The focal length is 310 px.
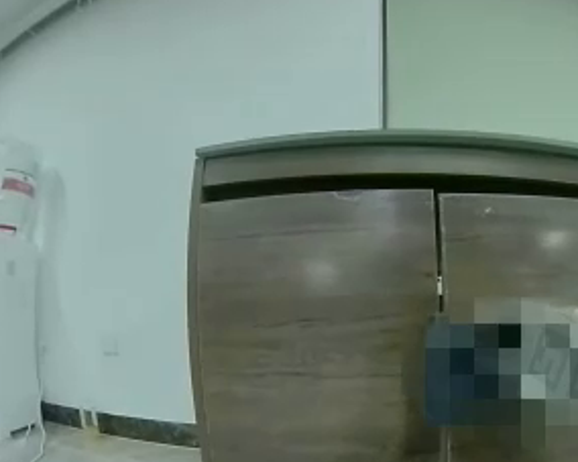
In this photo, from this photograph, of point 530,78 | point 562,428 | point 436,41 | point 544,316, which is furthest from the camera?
point 436,41

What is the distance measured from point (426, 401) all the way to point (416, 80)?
1.416 metres

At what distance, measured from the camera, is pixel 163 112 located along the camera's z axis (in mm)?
1374

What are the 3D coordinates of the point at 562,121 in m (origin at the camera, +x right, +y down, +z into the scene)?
(1.145, -0.590, 1.045)

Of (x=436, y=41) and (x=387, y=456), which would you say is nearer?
(x=387, y=456)

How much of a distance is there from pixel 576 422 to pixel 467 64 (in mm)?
1527

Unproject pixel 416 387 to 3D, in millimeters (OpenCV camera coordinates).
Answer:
(165, 208, 349)

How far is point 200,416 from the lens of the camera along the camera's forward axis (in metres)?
0.428

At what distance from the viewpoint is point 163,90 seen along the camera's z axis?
1417 mm

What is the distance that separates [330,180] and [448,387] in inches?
13.30

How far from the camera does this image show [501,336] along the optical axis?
0.295 m

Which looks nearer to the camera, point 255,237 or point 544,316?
point 544,316

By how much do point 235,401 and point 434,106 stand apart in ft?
4.462

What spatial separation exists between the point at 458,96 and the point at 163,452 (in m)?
1.850

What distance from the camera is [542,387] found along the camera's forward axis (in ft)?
0.581

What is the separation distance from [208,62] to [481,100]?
1.182 m

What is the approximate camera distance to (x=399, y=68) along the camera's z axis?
4.477 ft

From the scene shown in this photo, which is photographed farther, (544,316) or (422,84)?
(422,84)

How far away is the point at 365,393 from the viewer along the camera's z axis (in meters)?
0.368

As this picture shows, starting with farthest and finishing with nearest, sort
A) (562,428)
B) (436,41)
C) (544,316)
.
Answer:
(436,41), (562,428), (544,316)

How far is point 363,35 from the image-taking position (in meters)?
1.197

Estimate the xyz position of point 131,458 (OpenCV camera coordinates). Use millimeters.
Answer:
(-602, 719, 874)

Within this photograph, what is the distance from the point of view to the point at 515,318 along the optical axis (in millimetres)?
276
